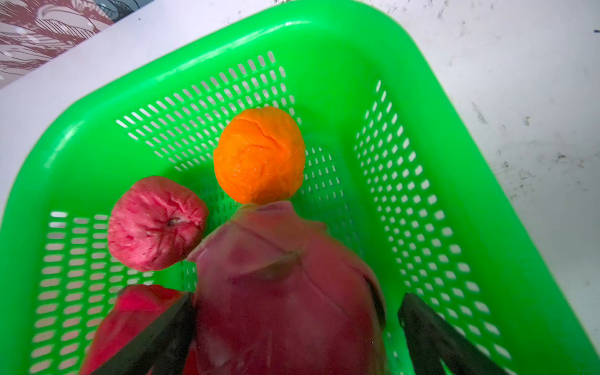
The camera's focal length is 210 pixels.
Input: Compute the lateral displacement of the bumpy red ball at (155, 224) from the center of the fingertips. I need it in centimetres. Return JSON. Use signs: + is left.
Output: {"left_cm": 11}
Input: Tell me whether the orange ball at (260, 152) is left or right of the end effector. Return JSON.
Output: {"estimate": "left"}
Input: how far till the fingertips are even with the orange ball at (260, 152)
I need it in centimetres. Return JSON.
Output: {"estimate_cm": 7}
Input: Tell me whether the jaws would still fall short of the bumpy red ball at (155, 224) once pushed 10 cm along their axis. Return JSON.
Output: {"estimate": false}
